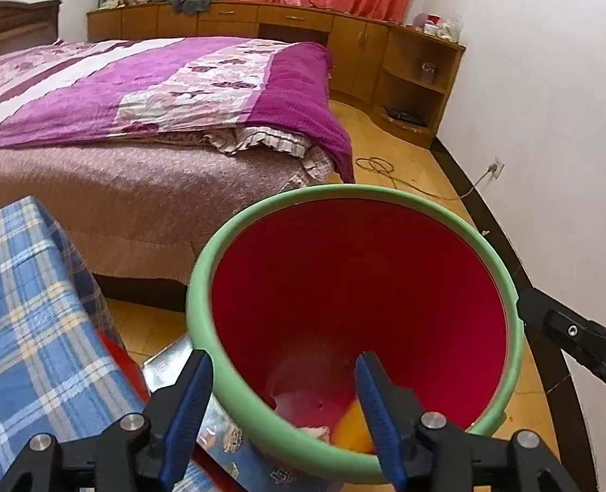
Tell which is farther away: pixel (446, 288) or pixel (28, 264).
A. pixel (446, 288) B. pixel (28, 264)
A.
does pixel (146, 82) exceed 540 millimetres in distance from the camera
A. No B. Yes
B.
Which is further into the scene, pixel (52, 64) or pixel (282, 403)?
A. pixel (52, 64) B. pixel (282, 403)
A.
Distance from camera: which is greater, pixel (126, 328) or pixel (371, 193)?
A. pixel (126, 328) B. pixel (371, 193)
A.
